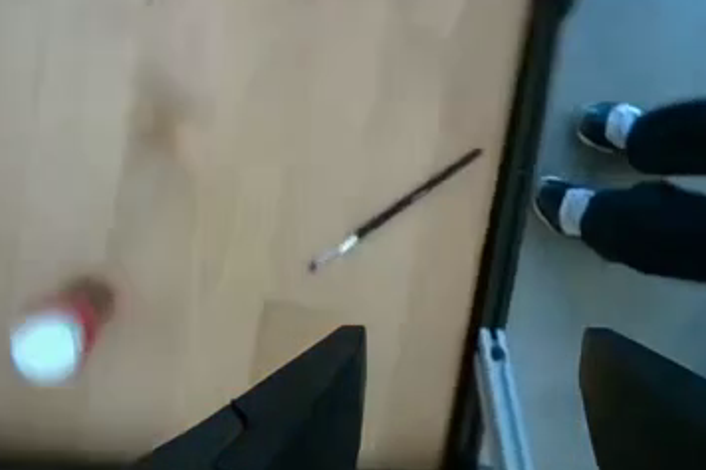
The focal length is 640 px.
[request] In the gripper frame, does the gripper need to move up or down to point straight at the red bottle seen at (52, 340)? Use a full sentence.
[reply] For pointing at the red bottle seen at (52, 340), the required vertical shift in the end effector's frame is down.
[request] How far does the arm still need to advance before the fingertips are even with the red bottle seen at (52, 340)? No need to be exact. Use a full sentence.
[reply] Along where the gripper points, the separation between its tips and the red bottle seen at (52, 340) is 15 cm.
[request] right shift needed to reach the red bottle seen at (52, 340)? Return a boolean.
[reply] False
